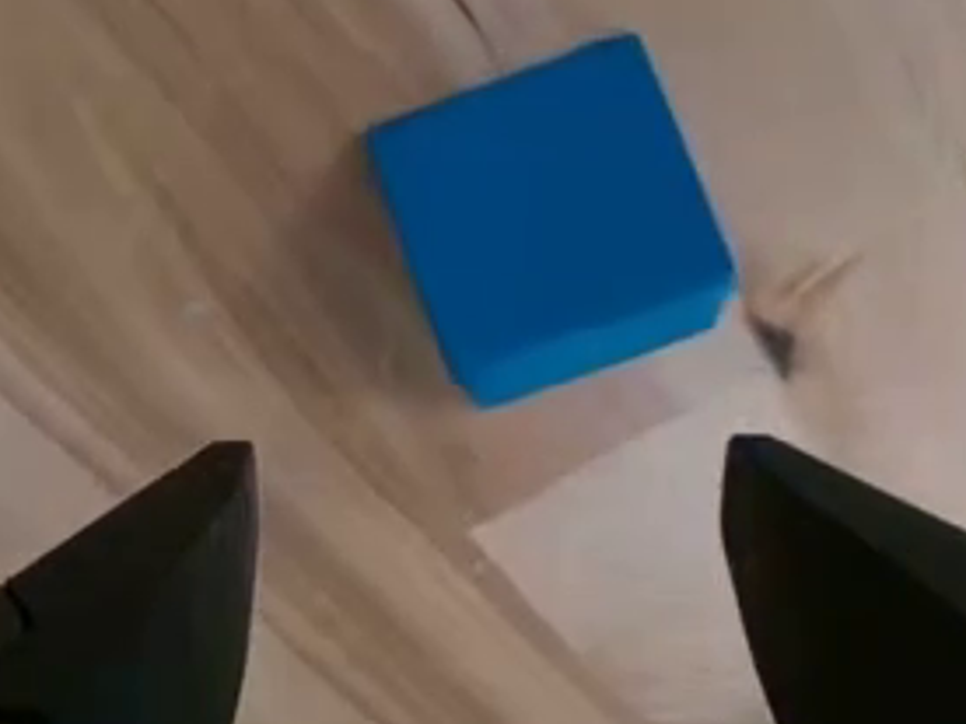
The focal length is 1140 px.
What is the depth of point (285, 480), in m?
0.152
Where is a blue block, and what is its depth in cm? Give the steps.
Pixel: (533, 169)
Opposite edges: (500, 82), (609, 366)
Span in the image = √((609 - 500)² + (366 - 82)²) = 304 px
Physical span ≈ 3.3 cm
Distance from the camera = focal length × physical span / span in the image = 1140 × 3.3 / 304 = 12.4 cm
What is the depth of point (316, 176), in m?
0.130
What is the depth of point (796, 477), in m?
0.094
